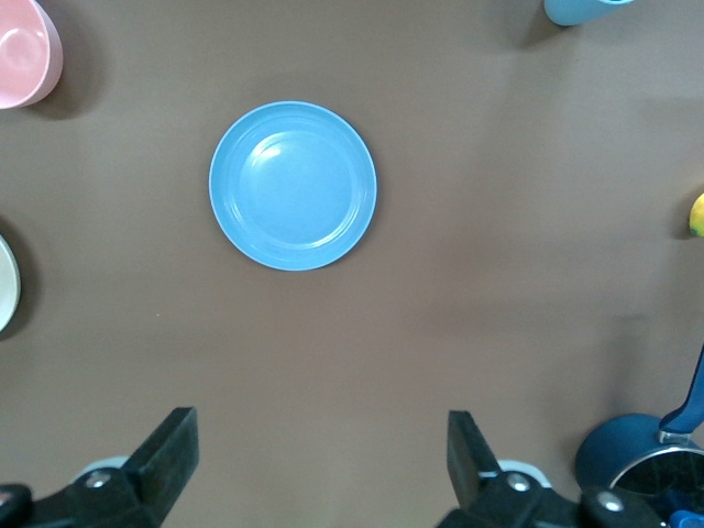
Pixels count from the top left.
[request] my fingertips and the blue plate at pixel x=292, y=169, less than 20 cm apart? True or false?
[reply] false
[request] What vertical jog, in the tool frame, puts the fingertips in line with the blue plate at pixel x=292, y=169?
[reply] up: 13.4 cm
